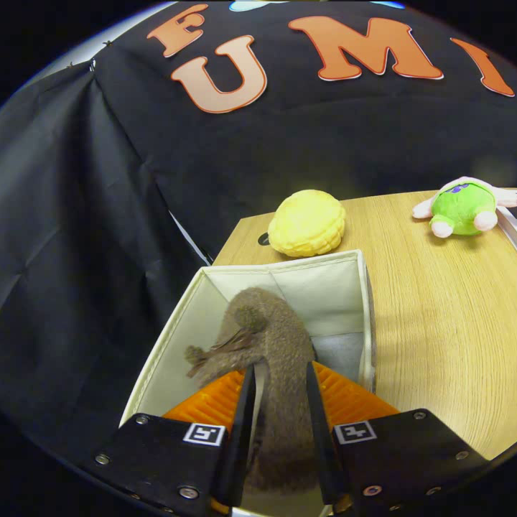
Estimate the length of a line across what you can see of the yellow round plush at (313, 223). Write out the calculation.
Actual size: about 14.8 cm
Endpoints: (270, 223), (345, 223)
Size in the image = 345 - 270 = 75 px
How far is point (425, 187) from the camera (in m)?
0.583
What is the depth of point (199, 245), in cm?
106.4
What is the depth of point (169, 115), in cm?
57.8
